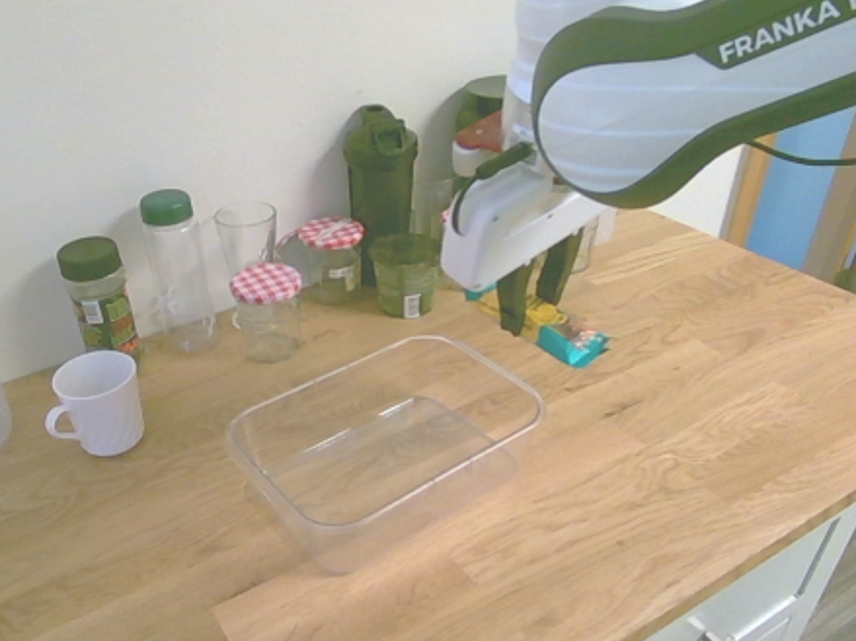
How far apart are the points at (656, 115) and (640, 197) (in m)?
0.05
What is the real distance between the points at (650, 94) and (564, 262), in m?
0.29
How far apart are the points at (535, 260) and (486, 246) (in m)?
0.09
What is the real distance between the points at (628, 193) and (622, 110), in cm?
4.6
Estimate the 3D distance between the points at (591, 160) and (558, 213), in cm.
19.2
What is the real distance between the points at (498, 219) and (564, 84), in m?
0.15
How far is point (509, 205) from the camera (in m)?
0.53
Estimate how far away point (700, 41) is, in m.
0.33
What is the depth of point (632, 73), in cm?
35.3
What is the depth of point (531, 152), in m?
0.52
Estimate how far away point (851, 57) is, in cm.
29.9
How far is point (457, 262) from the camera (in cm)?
55.7
